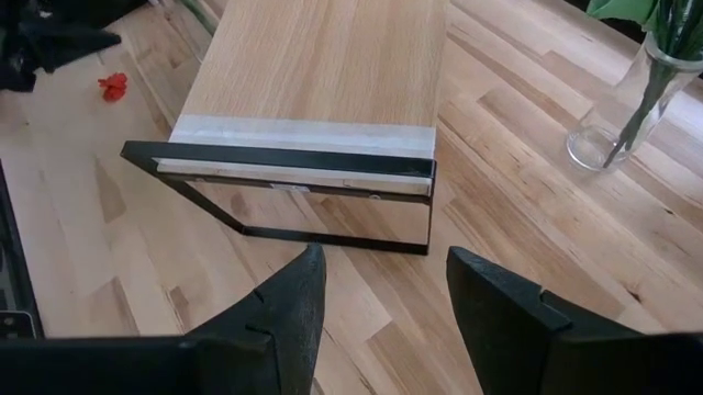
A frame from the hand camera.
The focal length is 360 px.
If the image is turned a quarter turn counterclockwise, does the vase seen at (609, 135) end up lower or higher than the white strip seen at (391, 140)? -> higher
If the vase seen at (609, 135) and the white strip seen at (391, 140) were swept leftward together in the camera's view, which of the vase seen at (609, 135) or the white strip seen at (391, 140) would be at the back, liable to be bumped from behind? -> the vase
